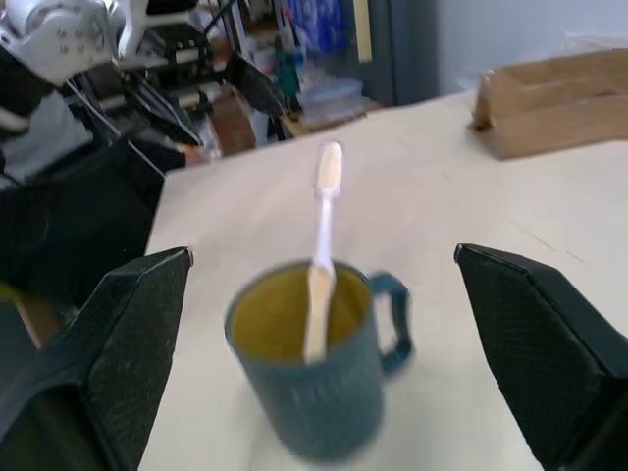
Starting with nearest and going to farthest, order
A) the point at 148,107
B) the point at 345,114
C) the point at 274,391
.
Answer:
1. the point at 274,391
2. the point at 148,107
3. the point at 345,114

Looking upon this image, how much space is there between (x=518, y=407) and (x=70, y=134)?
1.05 meters

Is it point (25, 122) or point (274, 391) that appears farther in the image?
point (25, 122)

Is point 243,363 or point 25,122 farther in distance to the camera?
point 25,122

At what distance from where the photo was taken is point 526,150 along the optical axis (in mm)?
523

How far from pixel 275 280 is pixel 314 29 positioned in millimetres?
924

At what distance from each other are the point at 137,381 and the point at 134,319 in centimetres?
1.1

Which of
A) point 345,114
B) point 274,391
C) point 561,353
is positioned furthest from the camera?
point 345,114

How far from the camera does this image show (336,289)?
225 millimetres

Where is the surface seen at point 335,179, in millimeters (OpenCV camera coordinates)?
(17, -36, 250)

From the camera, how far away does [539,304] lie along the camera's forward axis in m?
0.07

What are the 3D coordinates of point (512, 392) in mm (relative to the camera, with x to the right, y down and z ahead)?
(41, 32, 77)

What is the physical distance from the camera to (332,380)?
0.623 feet

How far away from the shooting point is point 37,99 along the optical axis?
0.30m

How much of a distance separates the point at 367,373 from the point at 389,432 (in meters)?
0.06

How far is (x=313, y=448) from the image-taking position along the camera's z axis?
8.61 inches

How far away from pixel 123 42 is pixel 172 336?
10.70 inches

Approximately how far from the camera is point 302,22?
1.01m

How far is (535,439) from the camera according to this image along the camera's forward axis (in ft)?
0.23

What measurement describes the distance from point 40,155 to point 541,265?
3.465 feet

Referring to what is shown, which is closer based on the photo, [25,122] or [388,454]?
[388,454]

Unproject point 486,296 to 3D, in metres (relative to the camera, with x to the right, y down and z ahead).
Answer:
(0.040, 0.014, 0.088)

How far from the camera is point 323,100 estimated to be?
100.0 centimetres
